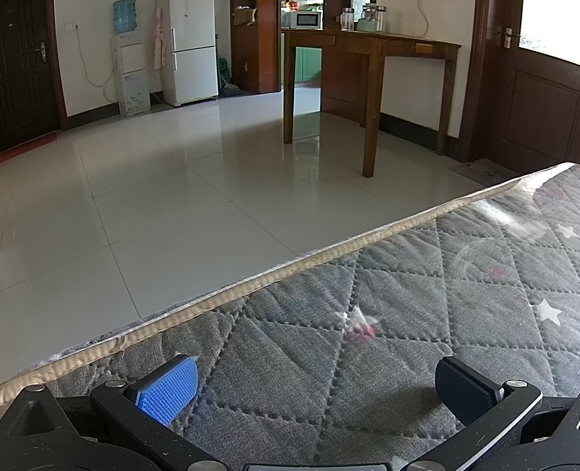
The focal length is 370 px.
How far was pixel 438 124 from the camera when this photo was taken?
7.620 feet

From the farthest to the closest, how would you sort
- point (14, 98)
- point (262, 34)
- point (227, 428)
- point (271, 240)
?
point (262, 34) → point (14, 98) → point (271, 240) → point (227, 428)

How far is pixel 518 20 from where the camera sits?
1.775m

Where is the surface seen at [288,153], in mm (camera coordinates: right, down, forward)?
(-14, -509, 2297)

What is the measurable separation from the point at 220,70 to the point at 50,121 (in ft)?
6.286

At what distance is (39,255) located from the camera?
141.6 centimetres

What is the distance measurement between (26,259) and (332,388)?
171.3 cm

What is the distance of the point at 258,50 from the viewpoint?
3.648m

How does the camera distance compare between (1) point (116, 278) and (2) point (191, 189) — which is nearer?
(1) point (116, 278)

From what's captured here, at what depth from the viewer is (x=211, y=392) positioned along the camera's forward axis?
17.8 cm

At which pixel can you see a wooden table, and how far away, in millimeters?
[368, 47], 1675 millimeters

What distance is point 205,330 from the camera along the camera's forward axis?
21.6cm

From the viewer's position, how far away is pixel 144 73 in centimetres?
331.0

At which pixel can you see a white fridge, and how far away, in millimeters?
(189, 42), 3305 millimeters

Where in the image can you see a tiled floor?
[169, 206]

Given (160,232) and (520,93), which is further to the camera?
(520,93)

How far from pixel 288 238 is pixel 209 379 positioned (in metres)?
1.308

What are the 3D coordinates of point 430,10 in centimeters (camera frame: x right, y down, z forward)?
(87.6, -150.1, 202.9)

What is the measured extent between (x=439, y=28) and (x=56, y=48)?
3326 millimetres

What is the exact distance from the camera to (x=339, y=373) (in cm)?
18.6
